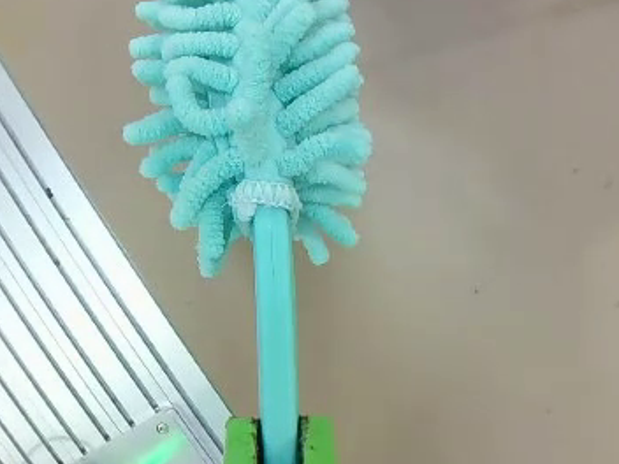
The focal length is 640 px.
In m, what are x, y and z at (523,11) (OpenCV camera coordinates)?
(0.133, -0.134, 0.364)

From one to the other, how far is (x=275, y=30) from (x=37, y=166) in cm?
43.5

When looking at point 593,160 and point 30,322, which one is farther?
point 30,322

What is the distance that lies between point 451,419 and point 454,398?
1.5 cm

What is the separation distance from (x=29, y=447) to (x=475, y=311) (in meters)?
0.441

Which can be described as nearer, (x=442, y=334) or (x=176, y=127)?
(x=176, y=127)

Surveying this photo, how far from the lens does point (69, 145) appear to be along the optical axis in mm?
389

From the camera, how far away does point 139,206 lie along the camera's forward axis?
1.277 feet

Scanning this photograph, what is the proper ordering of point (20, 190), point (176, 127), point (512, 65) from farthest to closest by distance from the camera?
1. point (20, 190)
2. point (512, 65)
3. point (176, 127)

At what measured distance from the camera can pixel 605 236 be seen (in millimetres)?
376

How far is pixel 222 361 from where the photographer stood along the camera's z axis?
1.318ft

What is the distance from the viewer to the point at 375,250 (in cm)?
38.8

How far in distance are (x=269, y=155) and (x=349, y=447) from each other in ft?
0.969

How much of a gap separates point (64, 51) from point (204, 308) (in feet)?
0.627

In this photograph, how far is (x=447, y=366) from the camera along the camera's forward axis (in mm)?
392

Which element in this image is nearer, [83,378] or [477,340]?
[477,340]

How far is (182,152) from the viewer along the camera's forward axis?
0.164 meters

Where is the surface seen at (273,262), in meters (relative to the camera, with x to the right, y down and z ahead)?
(-0.008, 0.007, 0.149)

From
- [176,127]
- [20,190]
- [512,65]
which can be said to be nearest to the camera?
[176,127]

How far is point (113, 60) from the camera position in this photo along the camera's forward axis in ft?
1.262

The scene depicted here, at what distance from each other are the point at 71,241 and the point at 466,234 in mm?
339

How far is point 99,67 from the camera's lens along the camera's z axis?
386 mm

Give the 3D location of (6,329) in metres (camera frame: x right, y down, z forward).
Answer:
(-0.281, 0.089, 0.545)
